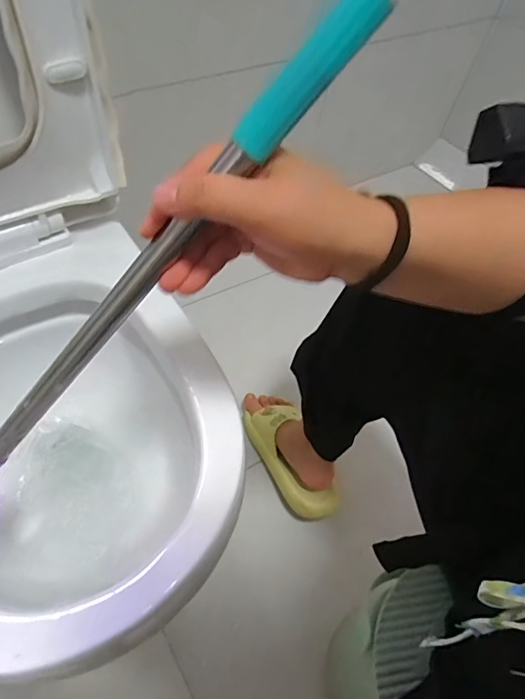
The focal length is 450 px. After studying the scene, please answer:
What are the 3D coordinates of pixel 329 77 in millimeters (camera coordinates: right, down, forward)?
(30, -127, 214)

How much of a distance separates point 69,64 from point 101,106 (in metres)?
0.051

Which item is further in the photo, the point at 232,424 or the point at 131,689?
the point at 131,689

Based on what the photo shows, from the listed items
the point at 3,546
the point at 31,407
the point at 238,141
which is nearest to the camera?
the point at 238,141

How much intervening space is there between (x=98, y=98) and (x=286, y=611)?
754 millimetres

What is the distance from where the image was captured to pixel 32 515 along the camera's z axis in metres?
0.509

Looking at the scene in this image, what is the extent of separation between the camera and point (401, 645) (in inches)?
18.20

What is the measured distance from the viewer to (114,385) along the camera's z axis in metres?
0.617

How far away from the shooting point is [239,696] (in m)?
0.636

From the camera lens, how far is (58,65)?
1.351ft

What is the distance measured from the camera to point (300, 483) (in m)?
0.751

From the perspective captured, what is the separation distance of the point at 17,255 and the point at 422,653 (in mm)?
611

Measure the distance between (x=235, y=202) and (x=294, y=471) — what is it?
60.3 cm

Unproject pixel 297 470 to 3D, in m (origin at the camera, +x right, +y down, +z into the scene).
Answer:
(0.053, 0.199, 0.748)

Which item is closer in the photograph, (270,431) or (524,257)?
(524,257)

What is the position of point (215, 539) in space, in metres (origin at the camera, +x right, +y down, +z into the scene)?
(-0.041, 0.158, 0.367)

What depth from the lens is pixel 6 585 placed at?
44.0 cm

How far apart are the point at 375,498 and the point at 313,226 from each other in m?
0.575

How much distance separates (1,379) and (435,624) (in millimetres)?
549

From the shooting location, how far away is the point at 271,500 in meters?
0.774

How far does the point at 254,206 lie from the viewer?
0.226 meters

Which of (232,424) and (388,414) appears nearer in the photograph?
(232,424)

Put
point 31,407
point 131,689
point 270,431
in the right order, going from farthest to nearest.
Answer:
point 270,431
point 131,689
point 31,407
